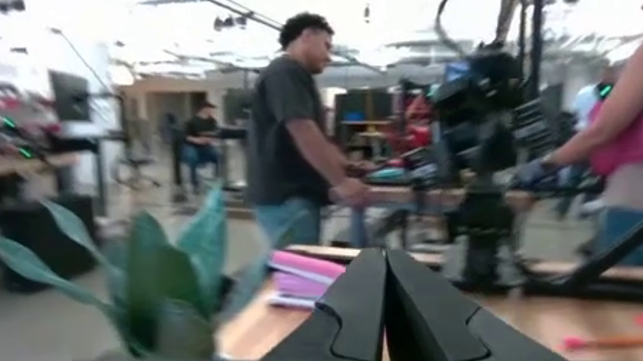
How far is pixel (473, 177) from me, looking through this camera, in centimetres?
Maybe 61.8 centimetres.

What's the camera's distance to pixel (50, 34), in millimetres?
Roughly 4309 millimetres.

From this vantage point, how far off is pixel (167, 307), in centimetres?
Around 29.6 centimetres.

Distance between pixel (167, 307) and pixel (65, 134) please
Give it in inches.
171.7 inches

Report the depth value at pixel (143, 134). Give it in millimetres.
4933 millimetres, roughly.

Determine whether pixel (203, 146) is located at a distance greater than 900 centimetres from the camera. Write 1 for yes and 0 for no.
0

